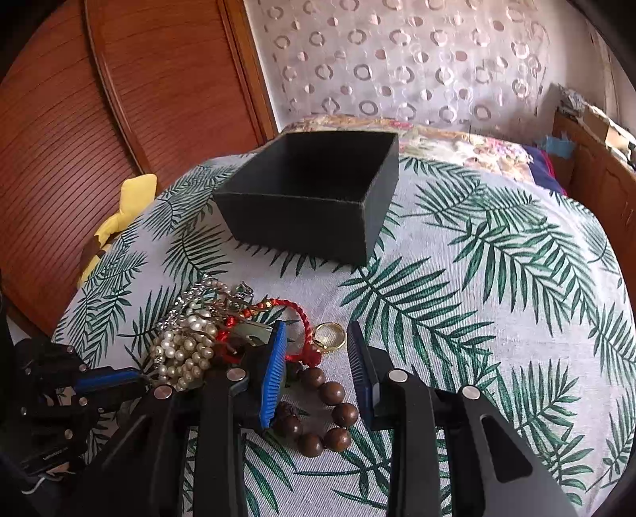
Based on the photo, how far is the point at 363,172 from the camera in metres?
0.232

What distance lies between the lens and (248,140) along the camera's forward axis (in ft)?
3.832

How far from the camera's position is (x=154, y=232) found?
0.925 ft

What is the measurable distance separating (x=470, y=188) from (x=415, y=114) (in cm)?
185.5

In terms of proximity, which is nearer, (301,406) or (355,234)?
(301,406)

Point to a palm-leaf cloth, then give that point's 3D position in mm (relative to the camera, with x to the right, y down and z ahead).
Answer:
(497, 278), at (133, 8, 144)

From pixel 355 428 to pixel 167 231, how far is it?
0.301 metres

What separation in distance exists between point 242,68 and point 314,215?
52.05 inches

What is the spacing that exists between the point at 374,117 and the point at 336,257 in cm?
203.1

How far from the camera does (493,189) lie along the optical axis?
0.688 ft

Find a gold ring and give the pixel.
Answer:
(329, 336)

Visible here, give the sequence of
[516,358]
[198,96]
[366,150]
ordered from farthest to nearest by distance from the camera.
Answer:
1. [198,96]
2. [366,150]
3. [516,358]

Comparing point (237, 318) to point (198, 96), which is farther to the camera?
point (198, 96)

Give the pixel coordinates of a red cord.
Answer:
(296,314)

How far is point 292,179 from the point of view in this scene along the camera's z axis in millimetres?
266

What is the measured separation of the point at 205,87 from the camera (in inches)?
31.47

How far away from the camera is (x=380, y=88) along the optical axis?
1496 millimetres

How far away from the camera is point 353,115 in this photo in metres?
1.767

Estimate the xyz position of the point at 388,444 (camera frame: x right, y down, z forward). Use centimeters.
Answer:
(3.7, 9.1, 9.8)

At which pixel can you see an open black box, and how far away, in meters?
(318,207), 0.146 meters

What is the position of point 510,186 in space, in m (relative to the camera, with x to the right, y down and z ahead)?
(0.228, -0.096, 0.208)
